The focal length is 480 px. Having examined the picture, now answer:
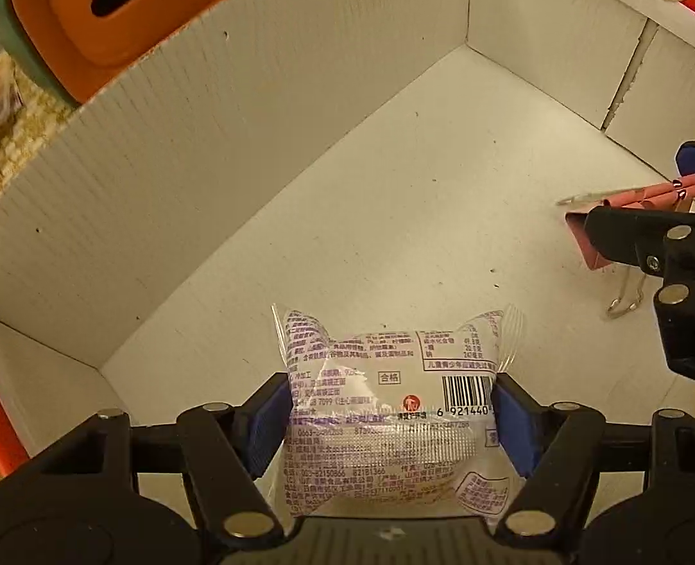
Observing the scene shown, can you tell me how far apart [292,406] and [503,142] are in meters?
0.175

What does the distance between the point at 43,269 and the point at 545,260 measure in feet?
0.680

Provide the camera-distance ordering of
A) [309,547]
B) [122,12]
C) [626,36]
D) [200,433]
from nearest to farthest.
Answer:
1. [309,547]
2. [200,433]
3. [626,36]
4. [122,12]

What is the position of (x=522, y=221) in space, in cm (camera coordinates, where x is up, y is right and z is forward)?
(2.8, 8.2, 21.4)

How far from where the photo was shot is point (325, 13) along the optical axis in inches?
6.80

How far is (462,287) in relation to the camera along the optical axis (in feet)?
0.671

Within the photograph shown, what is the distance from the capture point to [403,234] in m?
0.219

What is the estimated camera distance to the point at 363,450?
12.6 cm

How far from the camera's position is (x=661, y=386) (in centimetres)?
17.4

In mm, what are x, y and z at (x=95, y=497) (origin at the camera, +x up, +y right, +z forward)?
(-33, -40, 62)

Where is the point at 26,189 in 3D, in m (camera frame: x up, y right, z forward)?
(0.028, -0.103, 0.127)

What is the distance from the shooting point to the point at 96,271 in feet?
0.562

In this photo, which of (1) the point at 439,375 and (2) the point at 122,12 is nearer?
(1) the point at 439,375

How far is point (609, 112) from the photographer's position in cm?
21.5

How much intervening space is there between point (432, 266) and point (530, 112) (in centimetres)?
10.9

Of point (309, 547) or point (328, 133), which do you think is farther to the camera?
point (328, 133)

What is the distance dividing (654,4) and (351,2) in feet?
0.424

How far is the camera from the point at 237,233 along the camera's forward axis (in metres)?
0.229

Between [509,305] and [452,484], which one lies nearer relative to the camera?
[452,484]

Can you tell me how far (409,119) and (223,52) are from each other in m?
0.119

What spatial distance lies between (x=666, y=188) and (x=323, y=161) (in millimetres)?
161

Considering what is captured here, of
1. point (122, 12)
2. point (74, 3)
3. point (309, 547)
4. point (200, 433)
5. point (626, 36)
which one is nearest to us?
point (309, 547)

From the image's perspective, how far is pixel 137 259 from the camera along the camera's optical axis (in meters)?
0.186
